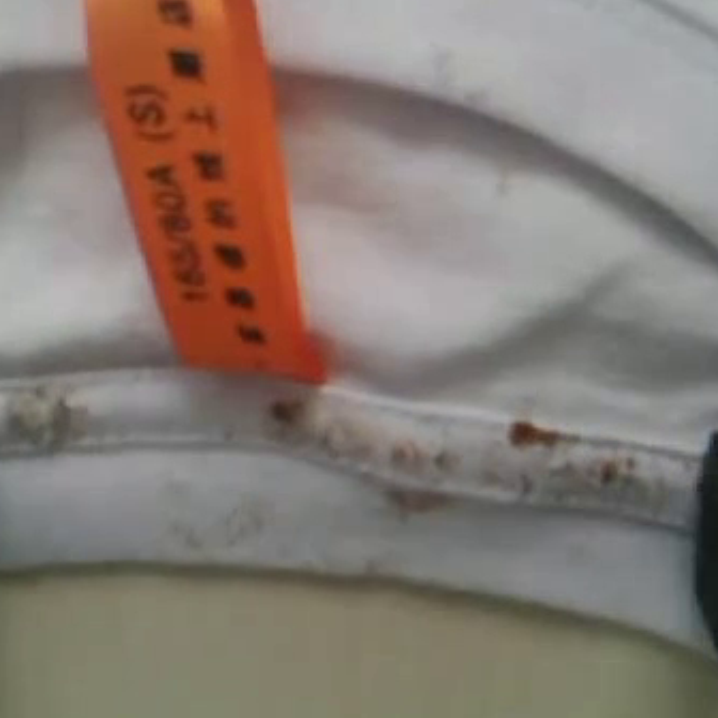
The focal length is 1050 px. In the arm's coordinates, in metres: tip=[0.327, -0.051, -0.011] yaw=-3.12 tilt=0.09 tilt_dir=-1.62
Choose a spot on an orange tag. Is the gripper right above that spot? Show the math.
Orange tag: pixel (178, 52)
Where the gripper would land: (337, 508)
Error right in the image ≈ -0.015 m
Error up in the image ≈ 0.053 m
Image right, in the arm's axes = (cos(yaw), sin(yaw)) = (cos(-3.12), sin(-3.12)) = (-1.000, -0.022)
Image up, in the arm's axes = (-sin(yaw), cos(yaw)) = (0.022, -1.000)
Move = error right · image right + error up · image up = -0.015 · (-1.000, -0.022) + 0.053 · (0.022, -1.000) = (0.016, -0.053) m
New position = tip + move = (0.327, -0.051) + (0.016, -0.053) = (0.343, -0.104) m
Distance to move = √(0.016² + (-0.053)²) = 0.055 m
Lined up (within 0.02 m)? 0.055 ≥ 0.02, so no
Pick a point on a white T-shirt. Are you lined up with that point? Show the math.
White T-shirt: pixel (637, 52)
Where the gripper would land: (337, 508)
Error right in the image ≈ 0.030 m
Error up in the image ≈ 0.052 m
Image right, in the arm's axes = (cos(yaw), sin(yaw)) = (cos(-3.12), sin(-3.12)) = (-1.000, -0.022)
Image up, in the arm's axes = (-sin(yaw), cos(yaw)) = (0.022, -1.000)
Move = error right · image right + error up · image up = 0.030 · (-1.000, -0.022) + 0.052 · (0.022, -1.000) = (-0.029, -0.053) m
New position = tip + move = (0.327, -0.051) + (-0.029, -0.053) = (0.298, -0.104) m
Distance to move = √((-0.029)² + (-0.053)²) = 0.060 m
Lined up (within 0.02 m)? 0.060 ≥ 0.02, so no
